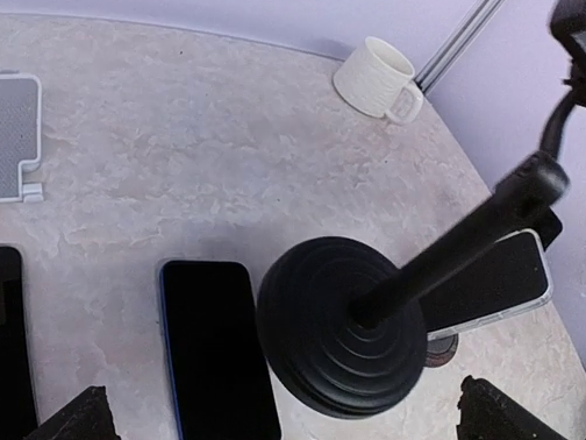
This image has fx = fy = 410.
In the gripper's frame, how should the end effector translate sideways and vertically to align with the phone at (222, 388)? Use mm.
Move 41 millimetres to the left and 137 millimetres down.
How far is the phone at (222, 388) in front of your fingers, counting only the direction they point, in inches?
I'd say 4.6 inches.
